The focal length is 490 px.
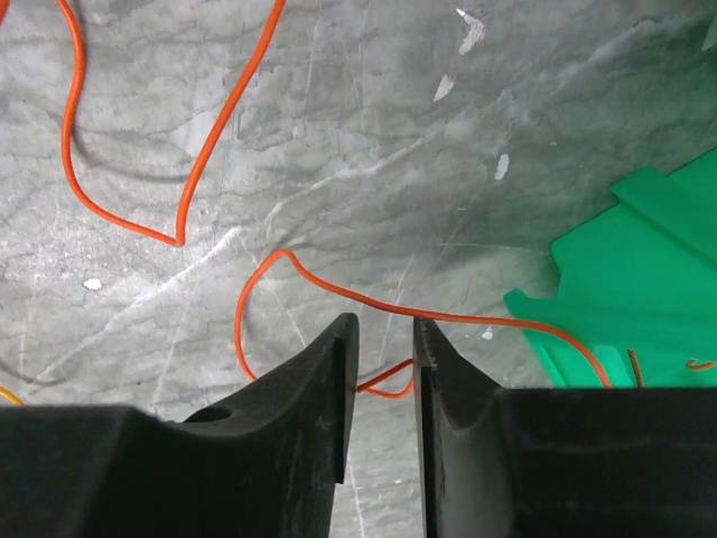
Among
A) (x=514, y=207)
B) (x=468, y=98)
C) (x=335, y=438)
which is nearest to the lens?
(x=335, y=438)

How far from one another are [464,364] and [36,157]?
0.12 metres

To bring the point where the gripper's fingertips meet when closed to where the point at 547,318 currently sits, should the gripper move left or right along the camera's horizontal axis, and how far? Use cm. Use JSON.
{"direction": "right", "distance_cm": 4.4}

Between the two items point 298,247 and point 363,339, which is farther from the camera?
point 363,339

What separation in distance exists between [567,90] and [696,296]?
70 mm

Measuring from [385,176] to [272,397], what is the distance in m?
0.08

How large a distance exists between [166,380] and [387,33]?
0.13 m

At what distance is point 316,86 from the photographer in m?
0.13

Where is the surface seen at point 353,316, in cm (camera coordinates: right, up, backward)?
(-0.1, -1.6, -16.1)

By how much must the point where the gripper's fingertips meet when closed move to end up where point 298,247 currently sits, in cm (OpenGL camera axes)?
(-2.7, 2.5, -0.6)

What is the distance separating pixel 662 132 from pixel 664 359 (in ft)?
0.34

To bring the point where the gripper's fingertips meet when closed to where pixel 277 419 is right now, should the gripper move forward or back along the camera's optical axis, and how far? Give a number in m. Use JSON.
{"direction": "back", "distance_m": 0.076}

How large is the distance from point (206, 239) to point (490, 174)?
89 millimetres

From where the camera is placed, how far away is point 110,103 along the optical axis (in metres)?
0.13

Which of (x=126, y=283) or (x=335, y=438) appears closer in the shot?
(x=335, y=438)

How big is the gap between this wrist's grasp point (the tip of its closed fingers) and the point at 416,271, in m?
0.03

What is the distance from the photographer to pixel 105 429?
3.6 centimetres

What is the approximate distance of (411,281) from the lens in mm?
167

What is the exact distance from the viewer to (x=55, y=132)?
12.9cm

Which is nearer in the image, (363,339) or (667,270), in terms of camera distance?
(667,270)

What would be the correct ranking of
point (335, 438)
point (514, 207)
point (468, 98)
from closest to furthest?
point (335, 438)
point (468, 98)
point (514, 207)

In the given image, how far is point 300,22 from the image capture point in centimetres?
12.3

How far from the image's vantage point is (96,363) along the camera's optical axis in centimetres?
16.8

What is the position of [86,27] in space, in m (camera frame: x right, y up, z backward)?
(-0.063, 0.056, -0.118)

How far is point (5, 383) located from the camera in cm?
16.7

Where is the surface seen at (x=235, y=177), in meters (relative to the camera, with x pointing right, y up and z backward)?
(-0.034, 0.026, -0.141)

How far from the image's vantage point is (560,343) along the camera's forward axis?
0.14 m
